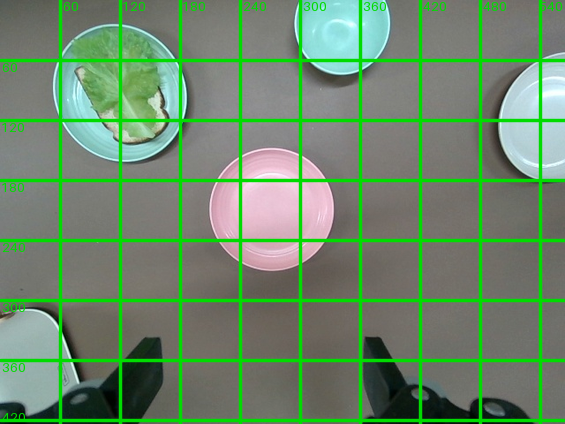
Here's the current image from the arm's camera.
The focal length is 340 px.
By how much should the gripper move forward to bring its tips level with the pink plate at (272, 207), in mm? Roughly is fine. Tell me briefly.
Close to 405 mm.
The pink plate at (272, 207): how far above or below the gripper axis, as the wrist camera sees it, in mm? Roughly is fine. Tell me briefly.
Offset is 40 mm up.
